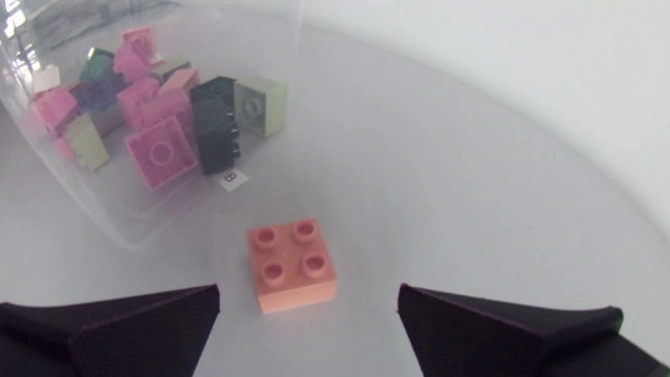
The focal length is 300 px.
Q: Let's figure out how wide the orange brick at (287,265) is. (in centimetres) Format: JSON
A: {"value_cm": 3.1}
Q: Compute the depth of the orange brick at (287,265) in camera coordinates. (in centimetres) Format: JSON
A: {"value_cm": 11.7}
